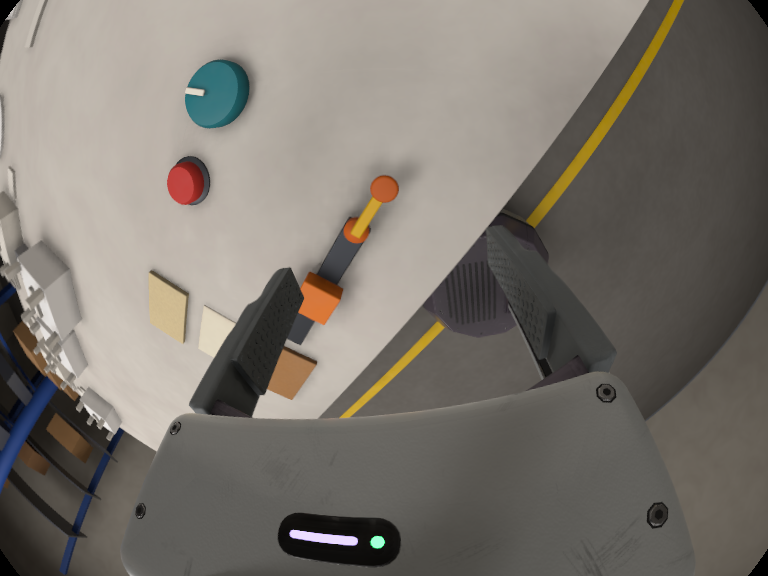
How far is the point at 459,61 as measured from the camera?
0.21 m

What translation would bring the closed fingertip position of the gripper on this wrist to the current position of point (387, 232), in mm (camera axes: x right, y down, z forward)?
(2, -53, 180)

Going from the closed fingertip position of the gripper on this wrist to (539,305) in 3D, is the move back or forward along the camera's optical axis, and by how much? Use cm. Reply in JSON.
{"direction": "back", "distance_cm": 6.6}

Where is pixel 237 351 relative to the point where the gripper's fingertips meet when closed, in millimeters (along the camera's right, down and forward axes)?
(-58, 36, -52)

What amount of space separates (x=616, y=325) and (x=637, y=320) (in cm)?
22.0

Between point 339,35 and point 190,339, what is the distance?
1.805 ft

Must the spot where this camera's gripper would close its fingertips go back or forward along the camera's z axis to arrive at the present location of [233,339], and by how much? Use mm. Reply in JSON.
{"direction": "back", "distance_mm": 46}

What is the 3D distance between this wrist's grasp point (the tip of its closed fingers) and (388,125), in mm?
193

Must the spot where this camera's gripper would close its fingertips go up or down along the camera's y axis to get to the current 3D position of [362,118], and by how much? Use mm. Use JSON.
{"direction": "up", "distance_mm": 164}

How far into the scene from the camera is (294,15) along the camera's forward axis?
185mm

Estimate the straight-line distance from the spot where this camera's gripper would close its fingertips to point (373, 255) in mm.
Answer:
199

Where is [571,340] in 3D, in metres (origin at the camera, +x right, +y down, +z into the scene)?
(0.052, 0.015, 0.065)

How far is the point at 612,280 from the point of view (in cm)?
121.1

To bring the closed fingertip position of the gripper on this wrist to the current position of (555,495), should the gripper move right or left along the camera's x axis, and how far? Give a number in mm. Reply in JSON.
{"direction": "right", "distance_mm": 22}

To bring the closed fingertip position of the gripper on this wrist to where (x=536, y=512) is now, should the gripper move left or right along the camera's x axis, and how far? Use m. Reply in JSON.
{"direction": "right", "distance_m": 0.018}

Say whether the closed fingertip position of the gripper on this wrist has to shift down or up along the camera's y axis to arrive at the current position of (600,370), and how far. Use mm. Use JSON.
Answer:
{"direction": "down", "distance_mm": 33}

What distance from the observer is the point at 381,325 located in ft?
1.32

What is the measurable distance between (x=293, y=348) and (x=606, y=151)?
1402mm

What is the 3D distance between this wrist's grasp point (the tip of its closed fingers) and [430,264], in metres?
0.21

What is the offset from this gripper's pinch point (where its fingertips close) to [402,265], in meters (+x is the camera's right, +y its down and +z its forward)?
(0.021, -0.016, 0.203)
